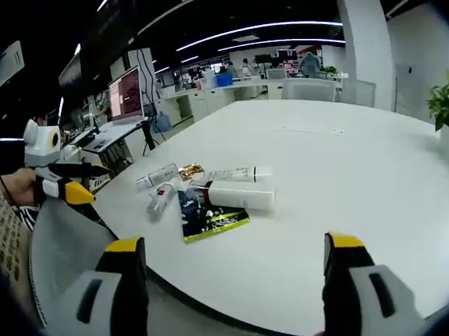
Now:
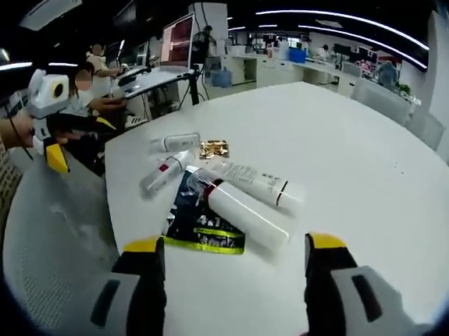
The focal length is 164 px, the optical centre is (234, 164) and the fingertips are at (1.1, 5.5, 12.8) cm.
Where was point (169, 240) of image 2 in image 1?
[192, 237]
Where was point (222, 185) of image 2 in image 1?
[214, 184]
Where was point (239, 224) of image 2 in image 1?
[238, 202]
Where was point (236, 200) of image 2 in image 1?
[228, 189]
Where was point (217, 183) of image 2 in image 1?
[208, 185]
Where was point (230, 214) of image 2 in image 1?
[230, 198]
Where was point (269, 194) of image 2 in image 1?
[247, 178]
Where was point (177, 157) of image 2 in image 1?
[168, 183]
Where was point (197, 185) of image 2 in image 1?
[194, 193]
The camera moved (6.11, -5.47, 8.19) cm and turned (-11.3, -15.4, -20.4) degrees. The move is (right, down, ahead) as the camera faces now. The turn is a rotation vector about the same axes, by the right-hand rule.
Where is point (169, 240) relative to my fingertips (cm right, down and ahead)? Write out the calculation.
Same point in image 1: (192, 237)
Lens distortion: large, but it has little effect on this depth
Corrected for the turn = (192, 237) rotated by (11.3, 15.4, 20.4) degrees = (222, 189)
Parallax in x = 222 − 169 = 53 px
Pixels from centre = 222 − 234 = -12 px
Depth = (focal length × move right − pixels from centre × move ahead) ÷ parallax = (164 × 6.11 − (-12) × 8.19) ÷ 53 = (1002.04 − (-98.28)) ÷ 53 = 1100.32 ÷ 53 = 20.8 cm
Right of the camera ≈ -9.5 cm
Down from the camera ≈ 11.1 cm
Offset = (right, down, depth) − fingertips = (-9.5, 11.1, 20.8) − (1.1, 5.5, 12.8) = (-10.6, 5.6, 8.0) cm
Between the fingers? no
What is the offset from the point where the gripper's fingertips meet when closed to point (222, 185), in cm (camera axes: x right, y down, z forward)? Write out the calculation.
Same point in image 1: (214, 184)
Lens distortion: small
Corrected for the turn = (214, 184) rotated by (11.3, 15.4, 20.4) degrees = (258, 152)
Parallax in x = 258 − 222 = 36 px
Pixels from centre = 258 − 234 = 24 px
Depth = (focal length × move right − pixels from centre × move ahead) ÷ parallax = (164 × 6.11 − 24 × 8.19) ÷ 36 = (1002.04 − 196.56) ÷ 36 = 805.48 ÷ 36 = 22.4 cm
Right of the camera = (x − centre x) × depth ÷ focal length = (222 − 234) × 22.4 ÷ 164 = -1.6 cm
Down from the camera = (y − centre y) × depth ÷ focal length = (185 − 164) × 22.4 ÷ 164 = 2.9 cm
Offset = (right, down, depth) − fingertips = (-1.6, 2.9, 22.4) − (1.1, 5.5, 12.8) = (-2.7, -2.6, 9.6) cm
Between the fingers? no
